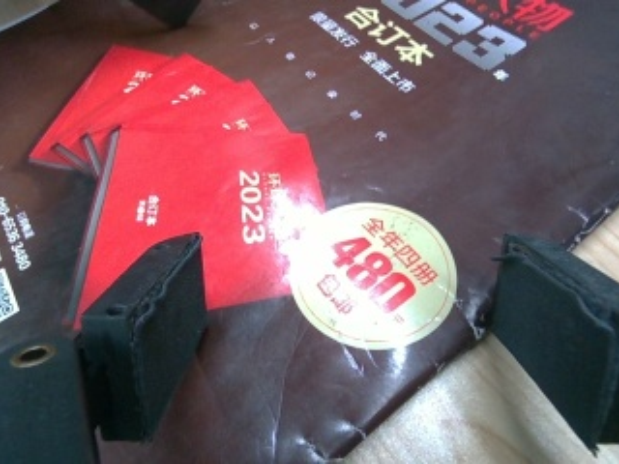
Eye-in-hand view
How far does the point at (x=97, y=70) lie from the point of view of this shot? roughly 6.3 inches
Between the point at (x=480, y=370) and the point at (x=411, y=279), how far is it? roughly 1.1 inches
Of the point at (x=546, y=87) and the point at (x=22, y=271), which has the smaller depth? the point at (x=22, y=271)
